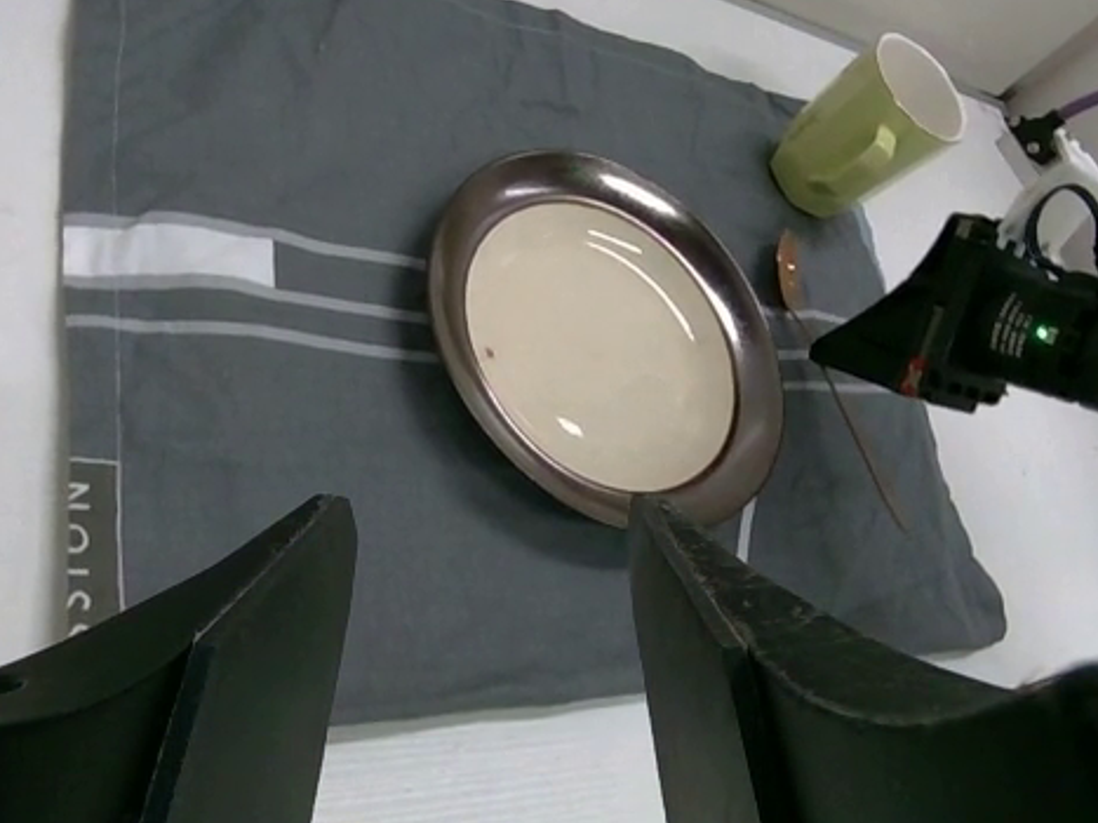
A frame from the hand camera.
(1) How wide must the gripper open to fit around the mug?
Solution: Around 7.7 cm across.
(2) How much length does the mug have?
Solution: 12.7 cm end to end.
(3) Based on this photo, what's the distance between the spoon seen at x=788, y=273 and the mug seen at x=887, y=114?
Solution: Roughly 11.3 cm in a straight line.
(4) Let me know the depth of the mug.
Solution: About 56.7 cm.
